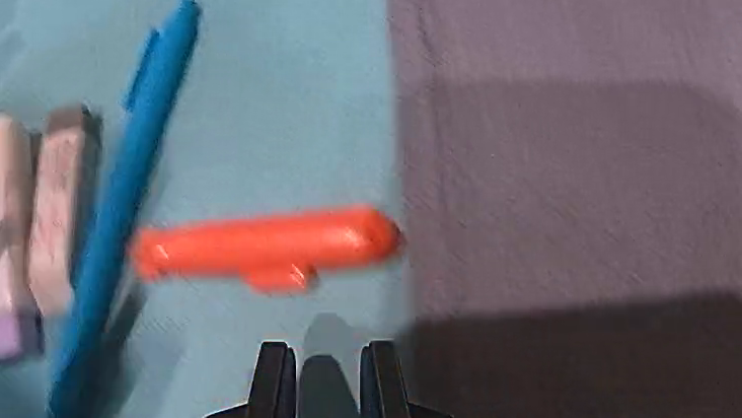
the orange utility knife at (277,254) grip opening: 2 cm
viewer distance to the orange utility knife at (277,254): 15 cm
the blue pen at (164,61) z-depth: 18 cm
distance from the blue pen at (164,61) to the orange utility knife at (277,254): 8 cm
